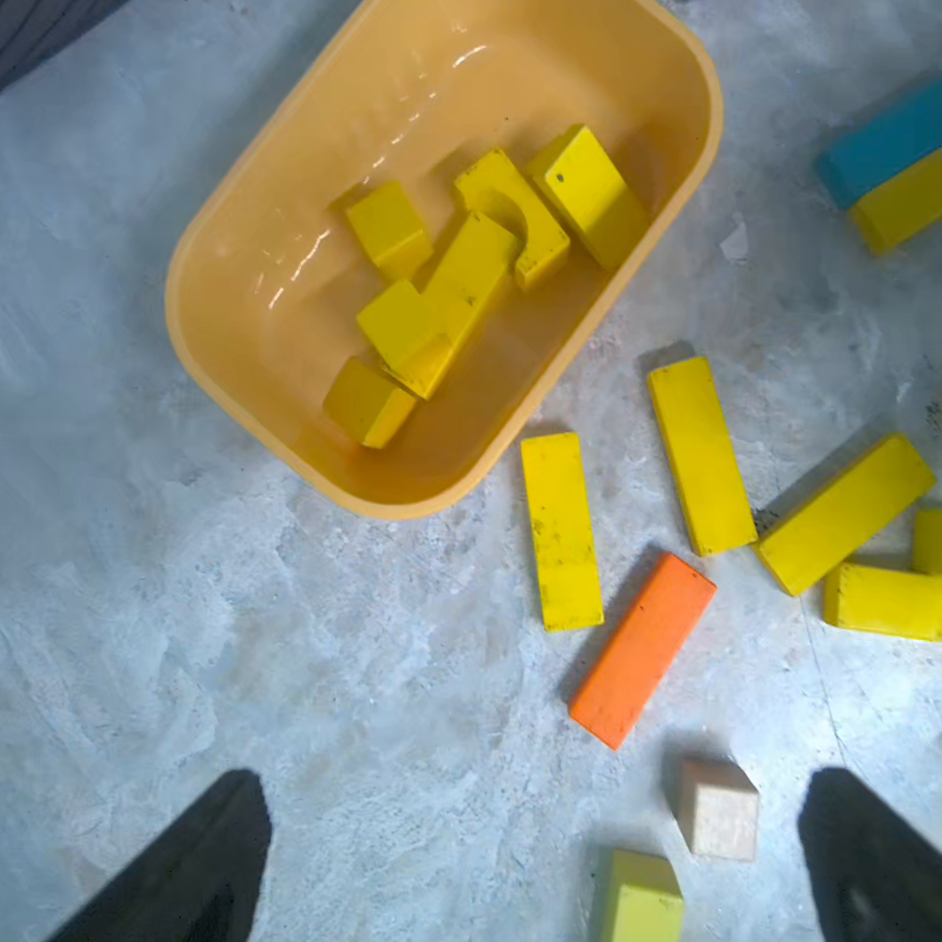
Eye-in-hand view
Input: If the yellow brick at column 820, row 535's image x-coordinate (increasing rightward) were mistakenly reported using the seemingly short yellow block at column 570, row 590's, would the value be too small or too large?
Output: too small
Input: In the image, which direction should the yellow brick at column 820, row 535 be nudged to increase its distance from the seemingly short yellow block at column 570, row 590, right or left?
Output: right
